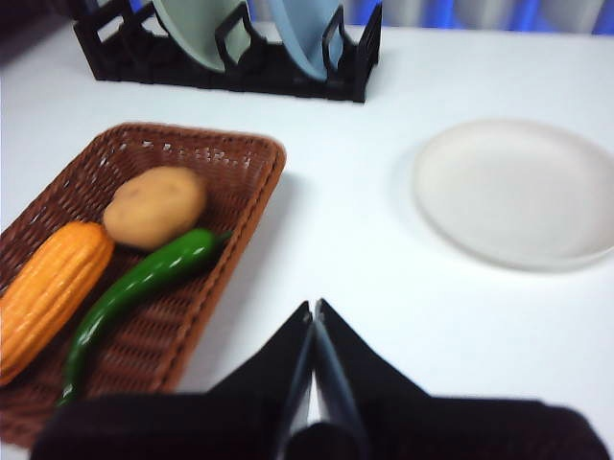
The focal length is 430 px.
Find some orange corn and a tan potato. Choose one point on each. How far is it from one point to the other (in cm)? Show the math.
Orange corn: pixel (48, 292), depth ≈ 30.7 cm
Tan potato: pixel (155, 205), depth ≈ 34.6 cm
Gap across the image ≈ 8.8 cm
Depth gap = 34.6 - 30.7 = 3.9 cm
Distance = √(gap across the image² + depth gap²) = √(8.8² + 3.9²) = 9.6 cm
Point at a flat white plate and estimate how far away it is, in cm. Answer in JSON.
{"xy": [513, 192], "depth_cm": 43.1}
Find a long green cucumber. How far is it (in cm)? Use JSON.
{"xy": [135, 288], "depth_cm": 32.8}
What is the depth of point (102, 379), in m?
0.308
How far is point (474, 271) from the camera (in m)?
0.375
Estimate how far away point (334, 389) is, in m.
0.095
